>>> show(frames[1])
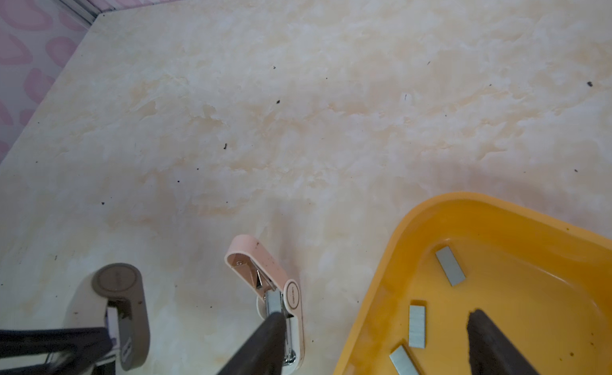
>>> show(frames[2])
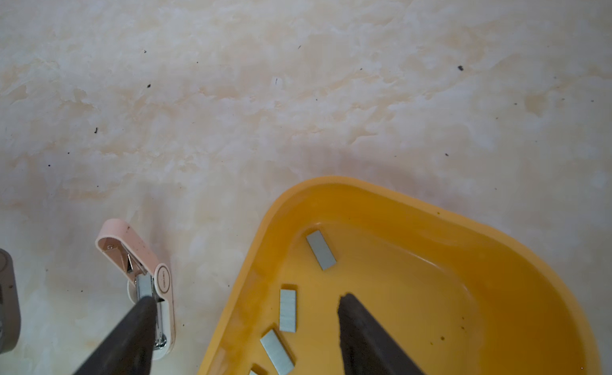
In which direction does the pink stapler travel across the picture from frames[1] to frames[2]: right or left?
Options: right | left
left

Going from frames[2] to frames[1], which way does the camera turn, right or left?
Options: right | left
left

